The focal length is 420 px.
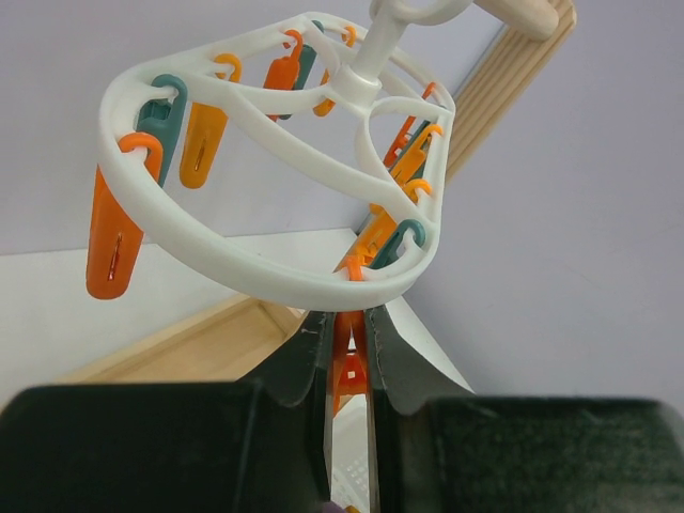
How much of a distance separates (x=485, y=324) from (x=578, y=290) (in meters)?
0.202

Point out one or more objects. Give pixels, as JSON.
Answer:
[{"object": "hanger", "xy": [245, 276]}, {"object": "orange peg", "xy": [344, 369]}]

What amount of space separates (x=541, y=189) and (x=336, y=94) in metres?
0.683

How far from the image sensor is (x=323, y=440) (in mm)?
91

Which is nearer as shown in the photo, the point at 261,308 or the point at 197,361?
the point at 197,361

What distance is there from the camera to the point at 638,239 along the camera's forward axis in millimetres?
686

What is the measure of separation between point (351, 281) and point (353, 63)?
135mm

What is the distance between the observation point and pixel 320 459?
85 mm

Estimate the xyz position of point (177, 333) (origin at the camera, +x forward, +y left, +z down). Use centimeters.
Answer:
(57.3, 23.4, 10.6)

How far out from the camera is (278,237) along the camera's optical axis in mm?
887

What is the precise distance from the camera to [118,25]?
0.437 metres

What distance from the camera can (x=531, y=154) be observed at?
787mm

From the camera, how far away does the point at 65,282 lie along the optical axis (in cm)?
58.3

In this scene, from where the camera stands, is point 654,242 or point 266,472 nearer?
point 266,472

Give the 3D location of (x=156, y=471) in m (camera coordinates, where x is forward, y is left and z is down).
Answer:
(0.030, 0.014, 0.016)

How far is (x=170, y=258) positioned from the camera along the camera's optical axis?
0.706 m

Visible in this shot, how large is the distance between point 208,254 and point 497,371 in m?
0.891

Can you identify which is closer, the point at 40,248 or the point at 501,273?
the point at 40,248
